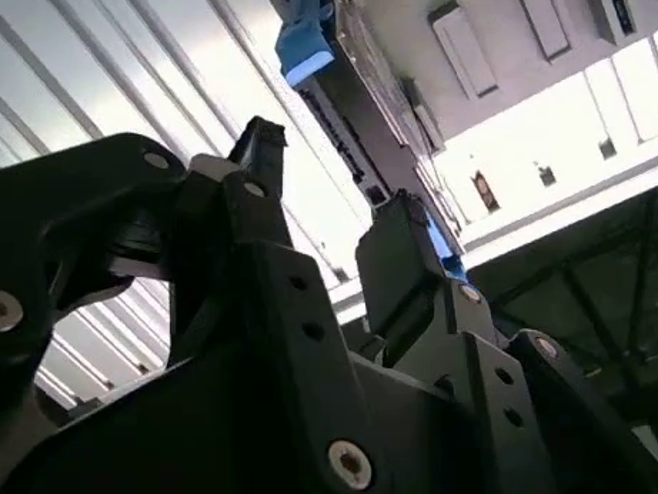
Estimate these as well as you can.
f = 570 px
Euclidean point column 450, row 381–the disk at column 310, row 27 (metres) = 0.13
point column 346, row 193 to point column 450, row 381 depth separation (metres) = 0.29
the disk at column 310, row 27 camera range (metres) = 0.18
